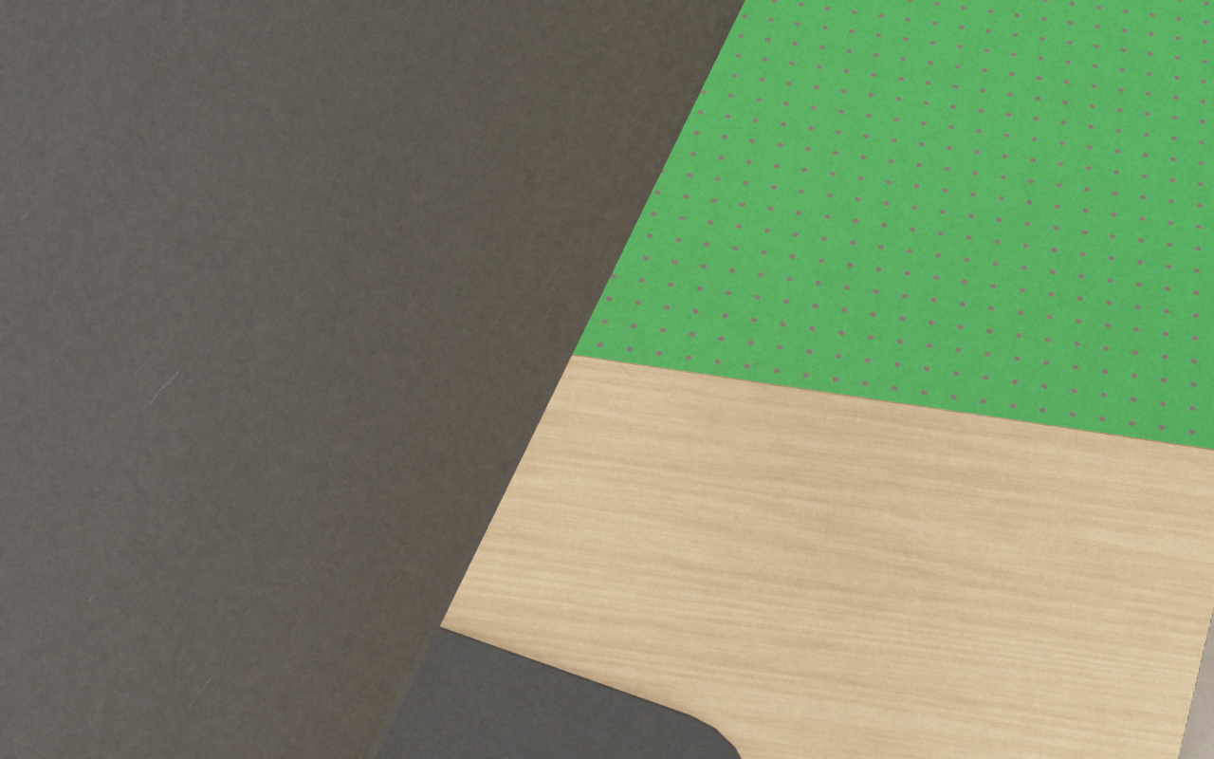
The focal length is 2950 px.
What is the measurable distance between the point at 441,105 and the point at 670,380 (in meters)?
0.331

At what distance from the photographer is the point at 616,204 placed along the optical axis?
2.534 feet

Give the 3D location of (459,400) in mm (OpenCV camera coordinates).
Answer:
(-33, 5, 669)

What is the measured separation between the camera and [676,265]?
184.4cm

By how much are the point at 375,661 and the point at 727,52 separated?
1.319 metres

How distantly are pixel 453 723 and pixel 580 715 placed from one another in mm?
35

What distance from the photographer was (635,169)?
0.782 m

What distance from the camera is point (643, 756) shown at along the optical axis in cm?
80.4

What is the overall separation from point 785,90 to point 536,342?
48.30 inches

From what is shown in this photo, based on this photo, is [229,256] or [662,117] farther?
[662,117]

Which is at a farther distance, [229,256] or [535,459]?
[535,459]

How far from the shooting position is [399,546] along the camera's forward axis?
25.91 inches

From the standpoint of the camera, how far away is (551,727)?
80.9cm

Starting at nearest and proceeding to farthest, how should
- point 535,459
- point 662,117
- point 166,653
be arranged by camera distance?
point 166,653 < point 662,117 < point 535,459

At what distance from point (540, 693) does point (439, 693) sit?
0.028 m

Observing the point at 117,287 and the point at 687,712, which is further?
the point at 687,712

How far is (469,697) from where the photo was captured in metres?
0.813

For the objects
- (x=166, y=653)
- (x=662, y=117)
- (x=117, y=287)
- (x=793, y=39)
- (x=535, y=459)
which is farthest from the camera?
(x=793, y=39)

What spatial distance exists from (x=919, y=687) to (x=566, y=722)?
0.337ft

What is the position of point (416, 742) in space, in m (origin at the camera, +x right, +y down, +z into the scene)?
(-0.052, 0.099, 0.804)

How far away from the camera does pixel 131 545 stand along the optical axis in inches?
18.69

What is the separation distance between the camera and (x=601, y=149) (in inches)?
28.78

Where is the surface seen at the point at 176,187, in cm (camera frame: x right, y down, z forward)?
(-6.4, -2.9, 44.1)
